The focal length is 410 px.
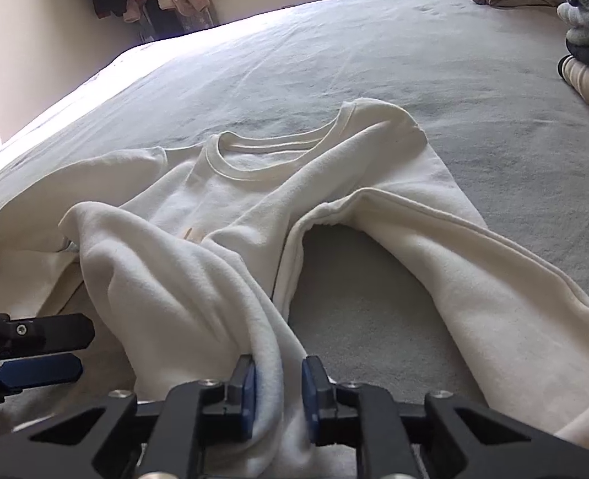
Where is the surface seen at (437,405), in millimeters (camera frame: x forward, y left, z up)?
(79, -31, -35)

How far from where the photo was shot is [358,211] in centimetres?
23.7

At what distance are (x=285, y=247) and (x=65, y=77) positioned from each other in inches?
94.24

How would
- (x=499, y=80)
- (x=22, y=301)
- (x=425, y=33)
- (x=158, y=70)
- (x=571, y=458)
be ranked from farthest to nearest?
1. (x=158, y=70)
2. (x=425, y=33)
3. (x=499, y=80)
4. (x=22, y=301)
5. (x=571, y=458)

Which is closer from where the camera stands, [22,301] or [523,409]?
[523,409]

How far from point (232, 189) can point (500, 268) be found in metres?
0.227

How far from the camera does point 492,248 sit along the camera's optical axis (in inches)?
7.44

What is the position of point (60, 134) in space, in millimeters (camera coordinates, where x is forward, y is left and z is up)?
(841, 550, 258)

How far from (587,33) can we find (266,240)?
0.332 meters

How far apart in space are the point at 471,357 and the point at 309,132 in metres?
0.275

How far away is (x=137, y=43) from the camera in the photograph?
7.949 feet

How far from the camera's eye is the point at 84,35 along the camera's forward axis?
2.056 meters

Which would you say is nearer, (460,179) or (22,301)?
(460,179)

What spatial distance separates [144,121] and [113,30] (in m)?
2.215

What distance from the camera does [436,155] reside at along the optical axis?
11.77 inches

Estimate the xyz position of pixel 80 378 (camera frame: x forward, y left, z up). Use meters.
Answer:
(0.223, 0.135, -0.086)

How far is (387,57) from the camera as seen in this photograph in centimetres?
53.9

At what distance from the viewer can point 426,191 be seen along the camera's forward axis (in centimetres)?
24.9

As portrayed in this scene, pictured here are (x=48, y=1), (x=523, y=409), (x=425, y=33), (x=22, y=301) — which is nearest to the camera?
(x=523, y=409)

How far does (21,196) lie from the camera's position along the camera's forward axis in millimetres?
329

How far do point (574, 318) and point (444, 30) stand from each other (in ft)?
1.985

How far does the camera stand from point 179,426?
7.1 cm

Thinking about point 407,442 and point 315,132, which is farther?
point 315,132
